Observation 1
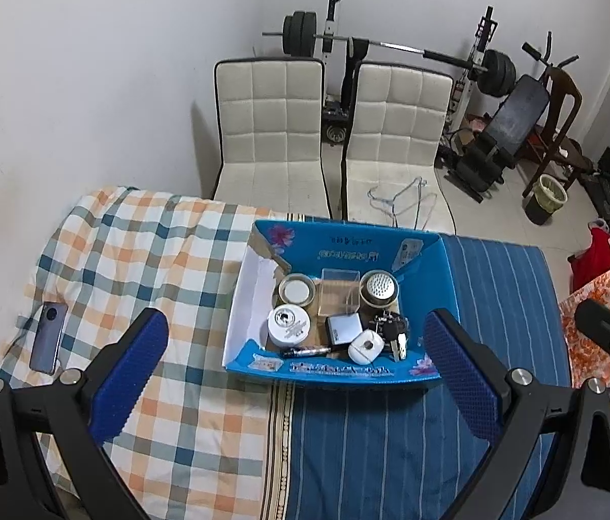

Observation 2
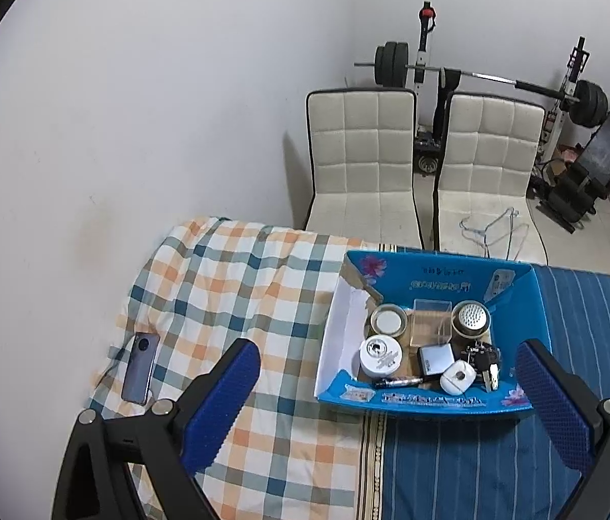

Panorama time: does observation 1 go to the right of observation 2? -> yes
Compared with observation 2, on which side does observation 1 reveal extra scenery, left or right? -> right
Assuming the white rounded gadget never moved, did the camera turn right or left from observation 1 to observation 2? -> left
